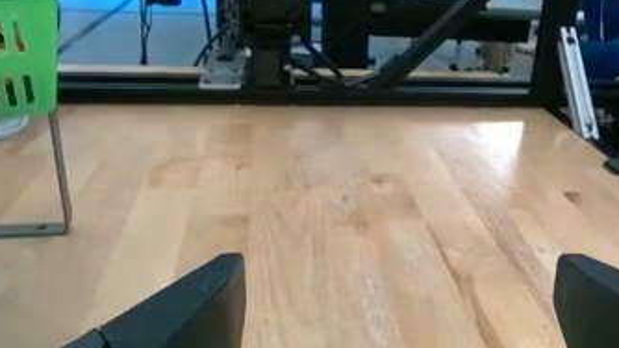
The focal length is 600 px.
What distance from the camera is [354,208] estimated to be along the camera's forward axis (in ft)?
1.640

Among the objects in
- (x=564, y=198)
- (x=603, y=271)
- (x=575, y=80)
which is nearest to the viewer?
(x=603, y=271)

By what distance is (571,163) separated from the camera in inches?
23.61

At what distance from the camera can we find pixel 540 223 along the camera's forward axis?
481mm

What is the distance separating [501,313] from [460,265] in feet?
0.190

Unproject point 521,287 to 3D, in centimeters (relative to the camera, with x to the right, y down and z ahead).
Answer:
(14.4, 7.7, 39.7)

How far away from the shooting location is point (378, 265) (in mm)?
422

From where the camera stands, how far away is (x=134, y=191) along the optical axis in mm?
521

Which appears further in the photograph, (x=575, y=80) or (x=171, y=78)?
(x=171, y=78)

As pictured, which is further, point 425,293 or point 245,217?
point 245,217

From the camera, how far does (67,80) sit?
0.774 metres

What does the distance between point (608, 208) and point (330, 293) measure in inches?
10.94

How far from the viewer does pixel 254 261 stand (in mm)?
423

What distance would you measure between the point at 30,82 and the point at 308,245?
0.234 m

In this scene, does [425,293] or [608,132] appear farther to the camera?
[608,132]

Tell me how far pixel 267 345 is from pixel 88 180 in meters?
0.274

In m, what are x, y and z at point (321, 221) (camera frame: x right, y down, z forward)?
(0.011, 0.038, 0.479)

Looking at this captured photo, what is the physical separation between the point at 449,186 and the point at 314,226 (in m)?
0.148

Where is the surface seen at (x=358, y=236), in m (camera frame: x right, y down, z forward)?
(0.038, 0.047, 0.458)

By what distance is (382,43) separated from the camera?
1.138m

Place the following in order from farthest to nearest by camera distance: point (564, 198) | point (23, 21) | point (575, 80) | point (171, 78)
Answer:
point (171, 78) > point (575, 80) > point (564, 198) > point (23, 21)

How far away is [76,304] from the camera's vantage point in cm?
37.6

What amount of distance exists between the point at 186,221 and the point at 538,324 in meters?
0.268
